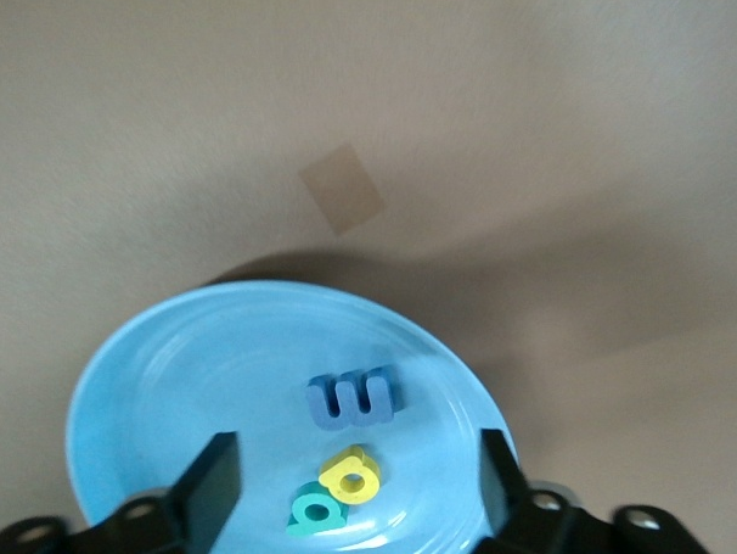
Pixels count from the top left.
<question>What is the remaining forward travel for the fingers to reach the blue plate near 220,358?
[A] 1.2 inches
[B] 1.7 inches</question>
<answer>[B]</answer>
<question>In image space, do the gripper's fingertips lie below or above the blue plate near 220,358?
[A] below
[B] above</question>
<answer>[A]</answer>
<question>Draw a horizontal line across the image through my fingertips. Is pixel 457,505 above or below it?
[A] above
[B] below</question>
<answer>[B]</answer>
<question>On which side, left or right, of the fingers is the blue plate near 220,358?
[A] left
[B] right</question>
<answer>[A]</answer>
